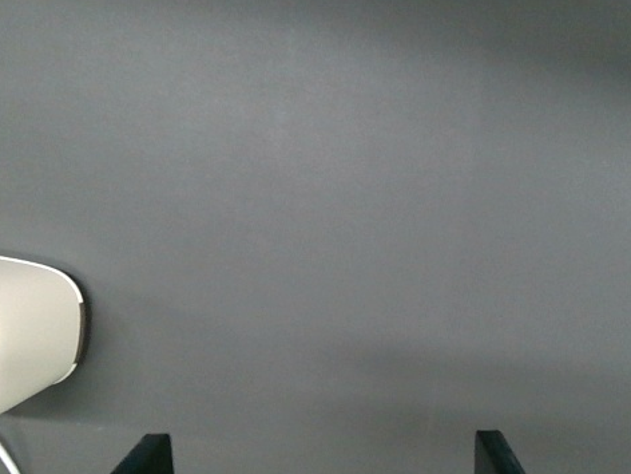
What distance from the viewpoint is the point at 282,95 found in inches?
22.64

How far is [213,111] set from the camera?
58.2 cm

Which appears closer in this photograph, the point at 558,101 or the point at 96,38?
the point at 558,101

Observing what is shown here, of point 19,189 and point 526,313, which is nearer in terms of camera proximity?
point 526,313

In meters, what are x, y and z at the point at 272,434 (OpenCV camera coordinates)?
(-0.050, 0.230, 0.596)

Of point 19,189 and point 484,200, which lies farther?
point 19,189

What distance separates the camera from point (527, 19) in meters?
0.550

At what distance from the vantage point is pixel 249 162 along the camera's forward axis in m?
0.582

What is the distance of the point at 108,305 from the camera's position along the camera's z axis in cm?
60.3

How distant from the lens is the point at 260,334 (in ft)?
1.939

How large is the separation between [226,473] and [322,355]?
0.602 feet

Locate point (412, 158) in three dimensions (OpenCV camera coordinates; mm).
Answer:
(107, -85, 567)

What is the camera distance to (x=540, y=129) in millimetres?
555

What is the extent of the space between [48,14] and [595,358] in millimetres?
712

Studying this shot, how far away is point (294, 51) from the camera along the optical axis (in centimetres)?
57.2

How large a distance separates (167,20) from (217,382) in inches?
15.75

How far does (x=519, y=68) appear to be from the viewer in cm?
55.3

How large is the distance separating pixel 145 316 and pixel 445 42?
0.450 metres

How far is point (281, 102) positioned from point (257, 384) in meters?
0.317

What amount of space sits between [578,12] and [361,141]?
0.269m

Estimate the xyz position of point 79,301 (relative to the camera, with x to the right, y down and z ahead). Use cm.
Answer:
(-26.0, 7.2, 59.0)
